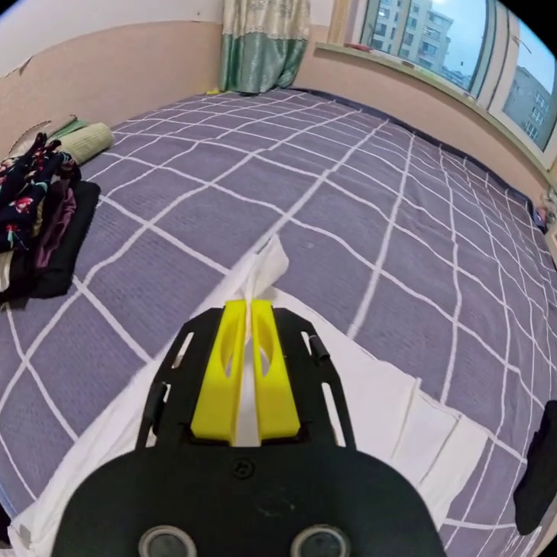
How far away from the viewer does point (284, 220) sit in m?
0.470

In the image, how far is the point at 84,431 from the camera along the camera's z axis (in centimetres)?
18.6

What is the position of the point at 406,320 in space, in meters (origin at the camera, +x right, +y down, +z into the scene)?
(0.230, 0.069, 0.344)

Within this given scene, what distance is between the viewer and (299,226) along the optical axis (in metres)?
0.461

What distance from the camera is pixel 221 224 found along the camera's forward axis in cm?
45.2

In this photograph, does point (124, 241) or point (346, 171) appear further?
point (346, 171)

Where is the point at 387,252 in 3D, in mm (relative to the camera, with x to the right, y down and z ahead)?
(238, -61, 439)

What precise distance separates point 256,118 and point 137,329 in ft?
3.914

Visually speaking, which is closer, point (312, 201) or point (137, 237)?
point (137, 237)

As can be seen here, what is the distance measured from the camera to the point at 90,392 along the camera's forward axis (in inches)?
8.85

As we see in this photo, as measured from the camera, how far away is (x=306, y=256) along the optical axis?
41.0cm

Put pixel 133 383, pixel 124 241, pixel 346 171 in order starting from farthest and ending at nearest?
pixel 346 171, pixel 124 241, pixel 133 383

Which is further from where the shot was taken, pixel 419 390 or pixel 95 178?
pixel 95 178

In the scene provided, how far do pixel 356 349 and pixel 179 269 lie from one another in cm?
33.6

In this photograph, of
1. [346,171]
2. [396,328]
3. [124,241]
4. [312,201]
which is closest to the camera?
[396,328]

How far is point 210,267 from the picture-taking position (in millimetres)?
381

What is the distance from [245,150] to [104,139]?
0.727 meters

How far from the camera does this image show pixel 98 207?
0.494 meters

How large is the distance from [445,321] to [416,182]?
584 millimetres

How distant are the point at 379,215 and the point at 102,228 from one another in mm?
722

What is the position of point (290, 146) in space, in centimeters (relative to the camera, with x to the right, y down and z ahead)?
(5.4, -50.5, 74.6)

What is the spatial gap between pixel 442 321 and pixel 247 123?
3.708 ft

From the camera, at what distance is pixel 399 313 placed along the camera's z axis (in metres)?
0.352
